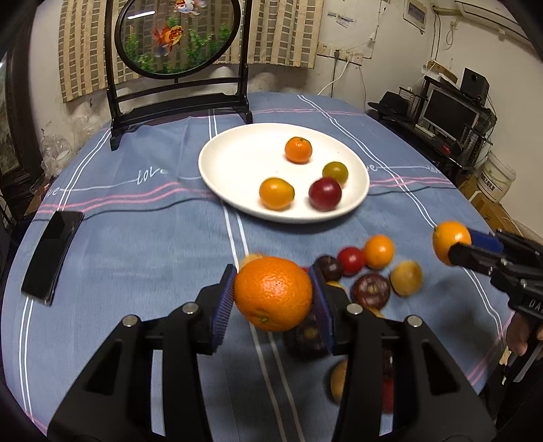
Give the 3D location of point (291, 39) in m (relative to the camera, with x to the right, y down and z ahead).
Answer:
(0.097, -0.860, 0.751)

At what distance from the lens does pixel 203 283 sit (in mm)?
185

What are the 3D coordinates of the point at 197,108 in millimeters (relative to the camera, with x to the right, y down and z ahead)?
(-187, -271, 456)

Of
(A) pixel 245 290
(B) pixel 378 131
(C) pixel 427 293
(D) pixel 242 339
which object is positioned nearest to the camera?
(A) pixel 245 290

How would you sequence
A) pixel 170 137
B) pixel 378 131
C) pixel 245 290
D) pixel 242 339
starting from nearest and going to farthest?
pixel 245 290 → pixel 242 339 → pixel 170 137 → pixel 378 131

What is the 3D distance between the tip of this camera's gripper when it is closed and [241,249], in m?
0.093

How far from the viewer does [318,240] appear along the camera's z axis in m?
0.235

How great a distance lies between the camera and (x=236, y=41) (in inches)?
29.23

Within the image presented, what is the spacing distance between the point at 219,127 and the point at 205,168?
0.226 meters

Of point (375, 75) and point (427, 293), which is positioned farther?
point (375, 75)

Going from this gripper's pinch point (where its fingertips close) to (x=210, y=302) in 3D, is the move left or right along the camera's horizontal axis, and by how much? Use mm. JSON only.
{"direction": "left", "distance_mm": 26}

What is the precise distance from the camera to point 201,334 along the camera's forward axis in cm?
6.5

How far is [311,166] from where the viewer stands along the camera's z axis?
33.6 centimetres

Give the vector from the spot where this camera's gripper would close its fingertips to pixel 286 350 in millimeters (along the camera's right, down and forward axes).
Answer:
(13, 78, 18)

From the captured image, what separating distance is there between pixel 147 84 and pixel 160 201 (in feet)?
3.343

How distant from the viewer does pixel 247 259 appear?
0.180m

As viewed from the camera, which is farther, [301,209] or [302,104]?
[302,104]

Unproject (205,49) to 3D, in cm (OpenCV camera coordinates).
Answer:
(-15.5, -39.2, 35.9)

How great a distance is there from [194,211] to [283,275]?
175 millimetres

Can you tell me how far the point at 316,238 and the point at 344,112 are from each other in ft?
1.639

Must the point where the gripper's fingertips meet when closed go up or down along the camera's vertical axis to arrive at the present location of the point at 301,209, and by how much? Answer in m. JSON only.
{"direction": "up", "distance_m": 0.042}

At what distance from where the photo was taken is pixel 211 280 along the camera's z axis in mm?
189

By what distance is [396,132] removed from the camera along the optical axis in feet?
3.419

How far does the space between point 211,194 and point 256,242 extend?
0.094 metres

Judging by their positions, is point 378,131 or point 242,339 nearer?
point 242,339

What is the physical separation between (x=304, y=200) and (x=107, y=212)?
11.09 inches

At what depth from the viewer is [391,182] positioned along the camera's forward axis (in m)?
0.333
